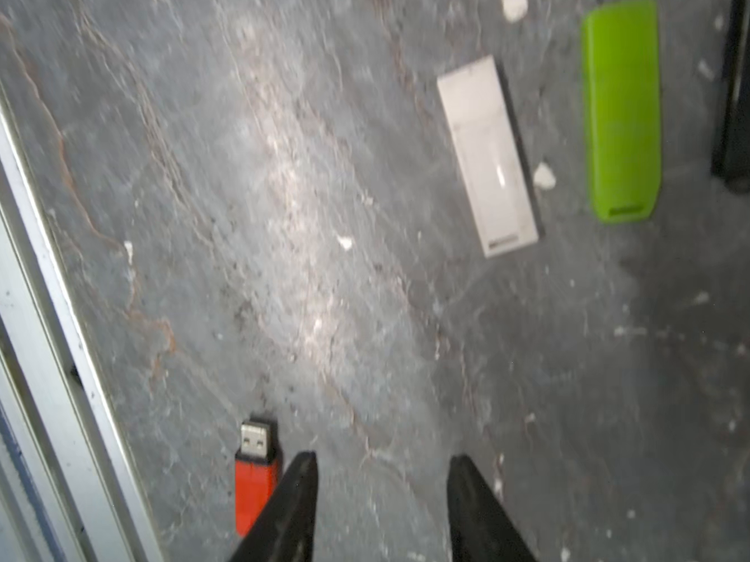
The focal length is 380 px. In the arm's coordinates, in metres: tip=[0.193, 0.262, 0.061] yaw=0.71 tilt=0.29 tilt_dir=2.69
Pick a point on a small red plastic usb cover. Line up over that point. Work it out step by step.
Small red plastic usb cover: pixel (256, 458)
Going straight down, the gripper lands at: (408, 366)
Error right in the picture ≈ -0.065 m
Error up in the picture ≈ -0.042 m
Picture right, in the arm's axes = (cos(yaw), sin(yaw)) = (cos(0.71), sin(0.71)) = (0.758, 0.652)
Picture up, in the arm's axes = (-sin(yaw), cos(yaw)) = (-0.652, 0.758)
Move = error right · picture right + error up · picture up = -0.065 · (0.758, 0.652) + (-0.042) · (-0.652, 0.758) = (-0.022, -0.074) m
New position = tip + move = (0.193, 0.262) + (-0.022, -0.074) = (0.171, 0.188) m
Length of the move = √((-0.022)² + (-0.074)²) = 0.077 m
Lined up before moving (within 0.02 m)? 0.077 ≥ 0.02, so no
